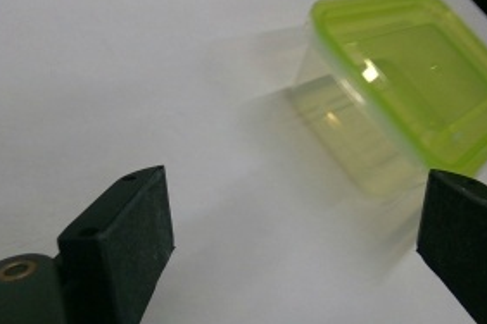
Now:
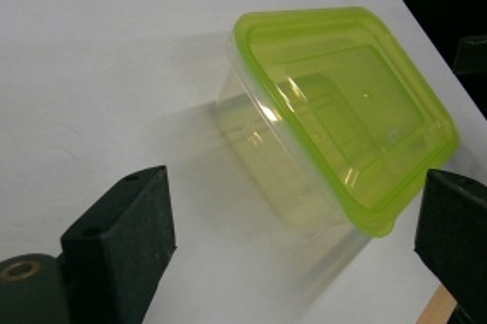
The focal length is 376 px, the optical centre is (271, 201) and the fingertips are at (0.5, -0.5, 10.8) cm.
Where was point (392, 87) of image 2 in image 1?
[458, 60]
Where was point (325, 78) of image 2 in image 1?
[394, 54]
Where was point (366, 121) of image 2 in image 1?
[437, 92]
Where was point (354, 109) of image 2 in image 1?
[424, 82]
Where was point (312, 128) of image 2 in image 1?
[392, 99]
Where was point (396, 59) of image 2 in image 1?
[459, 35]
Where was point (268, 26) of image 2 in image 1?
[339, 10]
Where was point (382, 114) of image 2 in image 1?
[451, 85]
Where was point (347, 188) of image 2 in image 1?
[429, 149]
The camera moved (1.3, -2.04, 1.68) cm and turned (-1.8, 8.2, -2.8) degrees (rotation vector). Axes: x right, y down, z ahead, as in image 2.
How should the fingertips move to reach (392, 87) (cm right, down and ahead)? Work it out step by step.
Same point in image 1: (458, 60)
Lens distortion: small
With the camera's turn undone = (458, 60) rotated by (1.8, -8.2, 2.8) degrees = (403, 63)
Shift in y = 63 - 87 = -24 px
Pixels from centre = 63 - 201 = -138 px
Depth = (focal length × move down - pixels from centre × move ahead) / shift = (376 × (-2.04) - (-138) × 1.68) / (-24) = (-767.04 - (-231.84)) / (-24) = -535.2 / (-24) = 22.3 cm
Right of the camera = (x - centre x) × depth / focal length = (392 - 271) × 22.3 / 376 = 7.2 cm
Down from the camera = (y - centre y) × depth / focal length = (87 - 201) × 22.3 / 376 = -6.8 cm
Offset = (right, down, depth) - fingertips = (7.2, -6.8, 22.3) - (0.5, -0.5, 10.8) = (6.7, -6.3, 11.5) cm
Between the fingers? no
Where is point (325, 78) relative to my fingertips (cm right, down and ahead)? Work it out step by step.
Same point in image 1: (394, 54)
Lens distortion: small
With the camera's turn undone = (394, 54) rotated by (1.8, -8.2, 2.8) degrees = (345, 51)
Shift in y = 51 - 78 = -27 px
Pixels from centre = 51 - 201 = -150 px
Depth = (focal length × move down - pixels from centre × move ahead) / shift = (376 × (-2.04) - (-150) × 1.68) / (-27) = (-767.04 - (-252)) / (-27) = -515.04 / (-27) = 19.1 cm
Right of the camera = (x - centre x) × depth / focal length = (325 - 271) × 19.1 / 376 = 2.7 cm
Down from the camera = (y - centre y) × depth / focal length = (78 - 201) × 19.1 / 376 = -6.2 cm
Offset = (right, down, depth) - fingertips = (2.7, -6.2, 19.1) - (0.5, -0.5, 10.8) = (2.2, -5.7, 8.3) cm
Between the fingers? no
